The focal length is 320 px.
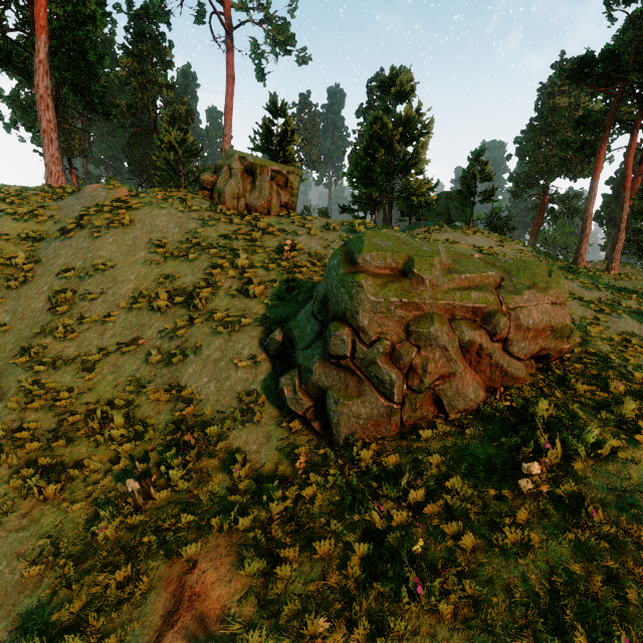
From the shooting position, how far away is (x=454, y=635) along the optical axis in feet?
12.6

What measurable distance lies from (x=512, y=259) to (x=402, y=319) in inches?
140

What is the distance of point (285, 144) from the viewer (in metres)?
15.9

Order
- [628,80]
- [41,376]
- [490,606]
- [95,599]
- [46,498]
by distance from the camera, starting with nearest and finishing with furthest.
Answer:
[490,606], [95,599], [46,498], [41,376], [628,80]

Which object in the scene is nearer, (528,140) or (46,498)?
(46,498)

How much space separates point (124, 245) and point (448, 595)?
12.2 metres

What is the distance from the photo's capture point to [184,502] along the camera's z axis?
5500mm

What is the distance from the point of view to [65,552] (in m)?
5.13

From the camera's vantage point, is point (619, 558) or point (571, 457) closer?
point (619, 558)

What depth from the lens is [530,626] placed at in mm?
3719

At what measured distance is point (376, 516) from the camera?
16.0ft

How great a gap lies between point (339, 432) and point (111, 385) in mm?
5602

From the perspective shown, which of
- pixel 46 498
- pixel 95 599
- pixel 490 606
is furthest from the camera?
pixel 46 498

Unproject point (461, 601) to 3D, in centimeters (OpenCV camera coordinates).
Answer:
(177, 353, 406)

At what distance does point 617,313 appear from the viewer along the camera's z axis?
1333cm

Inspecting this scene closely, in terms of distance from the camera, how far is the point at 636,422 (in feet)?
18.3

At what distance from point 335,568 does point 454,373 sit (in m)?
3.59

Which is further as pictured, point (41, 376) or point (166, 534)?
point (41, 376)

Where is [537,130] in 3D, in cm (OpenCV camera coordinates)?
(3806, -3380, 5678)

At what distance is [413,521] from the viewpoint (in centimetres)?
480

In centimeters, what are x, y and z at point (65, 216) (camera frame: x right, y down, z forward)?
(-1018, -418, 1280)

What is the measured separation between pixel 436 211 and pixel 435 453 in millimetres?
33902

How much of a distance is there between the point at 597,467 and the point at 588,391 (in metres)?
2.05
